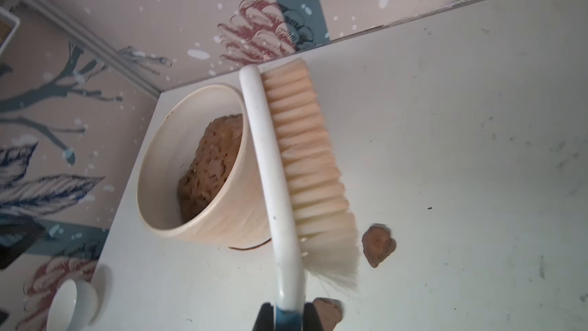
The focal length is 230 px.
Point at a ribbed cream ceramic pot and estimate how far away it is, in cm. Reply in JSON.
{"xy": [231, 223], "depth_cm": 28.0}
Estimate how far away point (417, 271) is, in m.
0.290
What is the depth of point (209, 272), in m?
0.446
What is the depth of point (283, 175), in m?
0.086
